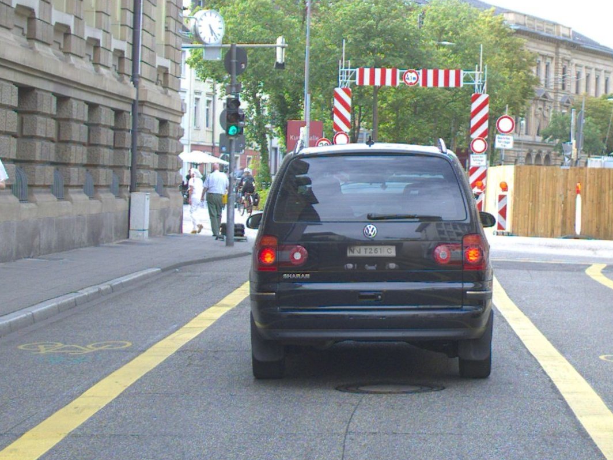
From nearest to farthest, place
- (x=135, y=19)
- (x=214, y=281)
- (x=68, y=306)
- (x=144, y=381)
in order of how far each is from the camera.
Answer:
(x=144, y=381), (x=68, y=306), (x=214, y=281), (x=135, y=19)

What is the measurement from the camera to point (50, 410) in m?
13.1

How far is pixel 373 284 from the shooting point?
13.5m

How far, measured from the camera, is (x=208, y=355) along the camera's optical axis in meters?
16.9

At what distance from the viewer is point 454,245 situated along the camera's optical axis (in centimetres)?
1353

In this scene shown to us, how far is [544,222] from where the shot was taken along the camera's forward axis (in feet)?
182

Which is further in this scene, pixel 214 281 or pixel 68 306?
pixel 214 281

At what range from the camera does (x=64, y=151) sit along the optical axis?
32600 mm

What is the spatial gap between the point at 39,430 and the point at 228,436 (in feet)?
3.97

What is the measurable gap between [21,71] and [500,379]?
1621cm

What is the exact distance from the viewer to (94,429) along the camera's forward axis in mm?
12059

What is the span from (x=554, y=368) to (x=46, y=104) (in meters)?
17.2

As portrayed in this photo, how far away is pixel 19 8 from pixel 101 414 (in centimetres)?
1716

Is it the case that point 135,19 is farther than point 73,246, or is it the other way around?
point 135,19

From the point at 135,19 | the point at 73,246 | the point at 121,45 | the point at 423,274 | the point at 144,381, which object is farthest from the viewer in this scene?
the point at 135,19

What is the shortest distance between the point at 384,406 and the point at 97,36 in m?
23.4

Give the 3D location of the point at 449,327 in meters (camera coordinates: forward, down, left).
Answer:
(13.51, 0.66, -0.98)

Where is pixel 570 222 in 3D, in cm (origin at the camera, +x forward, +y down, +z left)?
(5508, -20, -737)

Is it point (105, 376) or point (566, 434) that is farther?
point (105, 376)

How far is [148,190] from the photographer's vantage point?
42168 mm

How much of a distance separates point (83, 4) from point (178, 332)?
649 inches

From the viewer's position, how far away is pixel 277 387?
14.3m

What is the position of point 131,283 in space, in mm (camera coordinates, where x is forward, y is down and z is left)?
(26811, 716, 2366)
